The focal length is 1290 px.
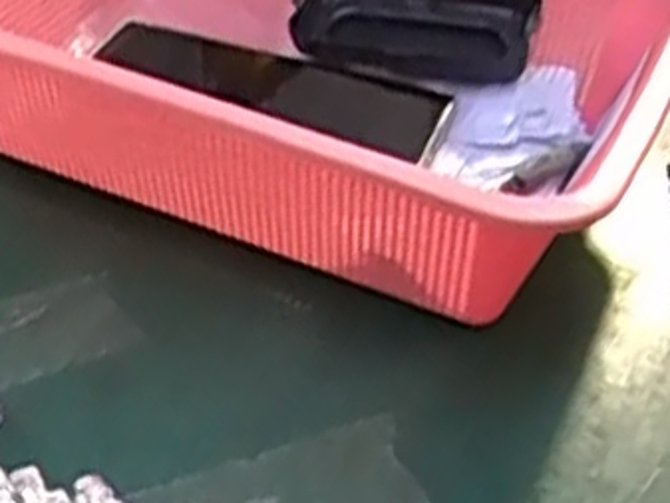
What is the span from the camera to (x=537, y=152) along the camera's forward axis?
0.563 meters

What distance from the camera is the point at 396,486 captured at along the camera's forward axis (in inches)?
17.11

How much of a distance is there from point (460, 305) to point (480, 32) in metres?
0.163

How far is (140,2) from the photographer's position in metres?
0.644

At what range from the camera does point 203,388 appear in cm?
46.1

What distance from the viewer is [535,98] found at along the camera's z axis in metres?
0.573

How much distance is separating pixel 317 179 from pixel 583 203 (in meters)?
0.091

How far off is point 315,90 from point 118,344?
0.177 m

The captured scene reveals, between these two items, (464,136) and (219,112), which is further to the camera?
(464,136)

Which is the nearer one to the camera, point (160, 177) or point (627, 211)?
point (160, 177)

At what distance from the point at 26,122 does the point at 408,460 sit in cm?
20.7

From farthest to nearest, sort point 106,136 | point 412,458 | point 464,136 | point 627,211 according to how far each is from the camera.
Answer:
1. point 627,211
2. point 464,136
3. point 106,136
4. point 412,458

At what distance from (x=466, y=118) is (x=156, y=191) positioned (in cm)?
14.1

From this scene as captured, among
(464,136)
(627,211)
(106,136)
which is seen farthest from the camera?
(627,211)

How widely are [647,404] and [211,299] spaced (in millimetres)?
166

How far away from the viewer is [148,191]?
0.517 metres

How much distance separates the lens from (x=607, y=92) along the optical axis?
1.880 feet

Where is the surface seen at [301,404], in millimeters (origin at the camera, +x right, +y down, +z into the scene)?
(-12, 54, 458)

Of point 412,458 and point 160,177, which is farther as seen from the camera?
point 160,177

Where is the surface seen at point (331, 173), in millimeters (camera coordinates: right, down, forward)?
(-1, -27, 445)

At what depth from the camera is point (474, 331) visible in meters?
0.494

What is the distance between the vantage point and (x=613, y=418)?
1.564ft

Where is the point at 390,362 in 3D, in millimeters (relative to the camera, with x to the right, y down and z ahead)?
(20, 41, 477)
